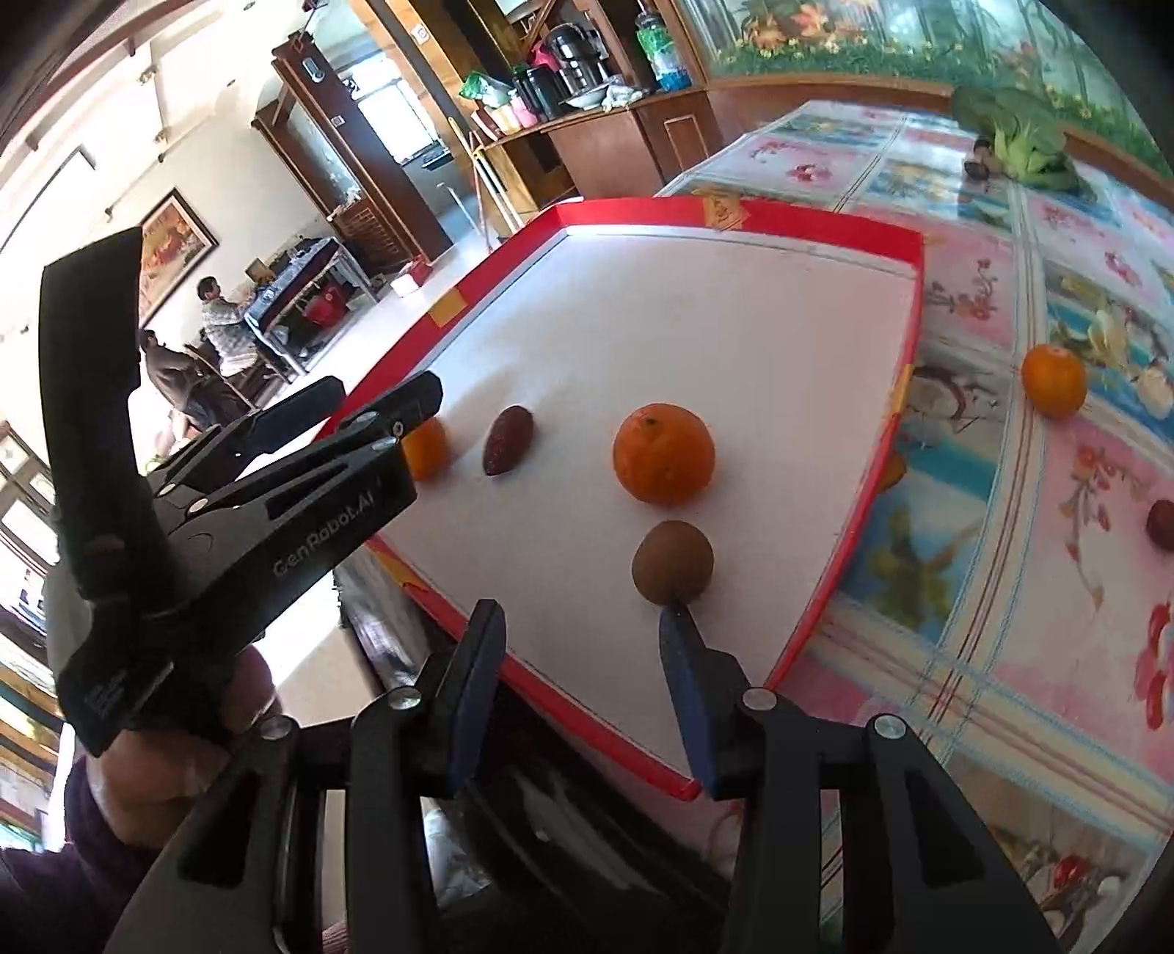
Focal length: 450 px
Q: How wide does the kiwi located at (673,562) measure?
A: 2.2cm.
